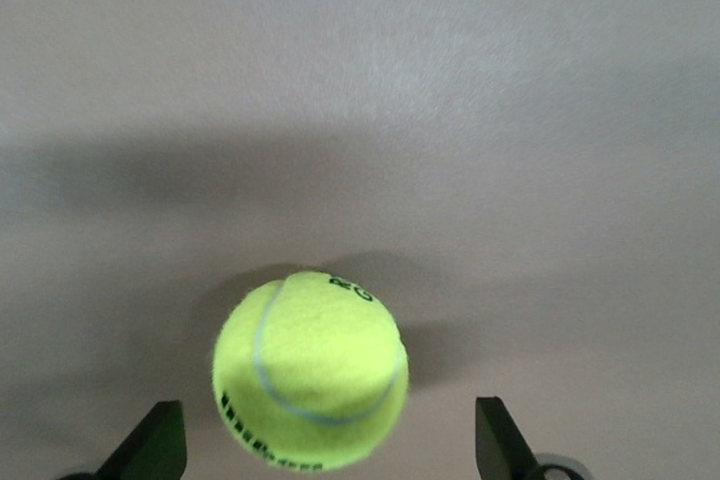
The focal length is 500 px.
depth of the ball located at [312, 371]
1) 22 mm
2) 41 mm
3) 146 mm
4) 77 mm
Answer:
3
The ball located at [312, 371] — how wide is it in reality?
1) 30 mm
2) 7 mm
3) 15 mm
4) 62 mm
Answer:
4
